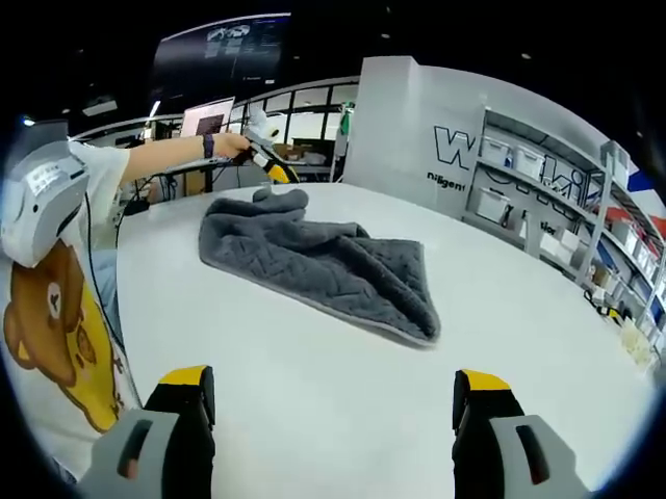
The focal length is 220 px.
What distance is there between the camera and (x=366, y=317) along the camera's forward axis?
238mm

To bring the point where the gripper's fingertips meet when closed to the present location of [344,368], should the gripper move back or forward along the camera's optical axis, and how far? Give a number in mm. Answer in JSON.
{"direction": "forward", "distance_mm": 57}

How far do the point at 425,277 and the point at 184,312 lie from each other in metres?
0.318

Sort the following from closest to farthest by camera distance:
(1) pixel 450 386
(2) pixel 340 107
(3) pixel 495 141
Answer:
(1) pixel 450 386
(3) pixel 495 141
(2) pixel 340 107

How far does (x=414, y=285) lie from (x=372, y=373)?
0.146 meters

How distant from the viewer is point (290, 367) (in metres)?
0.177

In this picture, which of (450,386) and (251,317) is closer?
(450,386)

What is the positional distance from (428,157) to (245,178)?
226.9cm

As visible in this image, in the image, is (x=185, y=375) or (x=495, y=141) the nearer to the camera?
(x=185, y=375)

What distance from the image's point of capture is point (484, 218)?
174.3 cm

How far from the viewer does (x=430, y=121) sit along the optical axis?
7.284 feet

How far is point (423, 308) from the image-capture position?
0.247m

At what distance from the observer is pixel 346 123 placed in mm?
2379

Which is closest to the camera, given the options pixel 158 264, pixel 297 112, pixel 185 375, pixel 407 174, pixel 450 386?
pixel 185 375

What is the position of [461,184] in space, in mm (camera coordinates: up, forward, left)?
(1044, 2326, -1625)

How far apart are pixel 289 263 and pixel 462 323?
25.0cm

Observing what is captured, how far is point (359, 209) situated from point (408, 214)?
0.708 feet

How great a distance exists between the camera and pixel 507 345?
22.3 cm

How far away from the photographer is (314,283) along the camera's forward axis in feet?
0.869

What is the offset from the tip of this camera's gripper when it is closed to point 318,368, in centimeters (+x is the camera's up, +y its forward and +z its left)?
(-3.6, 5.3, 2.5)

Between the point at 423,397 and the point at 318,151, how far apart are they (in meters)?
3.314

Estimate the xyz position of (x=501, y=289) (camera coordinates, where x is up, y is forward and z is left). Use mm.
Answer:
(-51, 370, -357)

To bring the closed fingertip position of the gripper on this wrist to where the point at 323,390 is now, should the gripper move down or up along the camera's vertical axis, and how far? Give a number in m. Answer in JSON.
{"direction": "down", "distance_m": 0.048}

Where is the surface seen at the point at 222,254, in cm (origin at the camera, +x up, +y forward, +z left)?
(1.7, 28.7, 16.2)

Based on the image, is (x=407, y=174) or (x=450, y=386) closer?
(x=450, y=386)

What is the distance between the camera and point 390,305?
261mm

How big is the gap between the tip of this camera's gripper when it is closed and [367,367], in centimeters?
7.5
